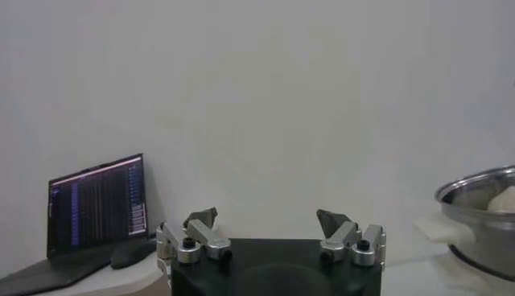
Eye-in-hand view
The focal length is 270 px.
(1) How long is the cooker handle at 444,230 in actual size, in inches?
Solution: 2.6 in, roughly.
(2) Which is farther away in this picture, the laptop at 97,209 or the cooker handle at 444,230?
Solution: The more distant is the laptop.
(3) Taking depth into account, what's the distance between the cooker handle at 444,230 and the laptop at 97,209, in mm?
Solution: It comes to 859 mm.
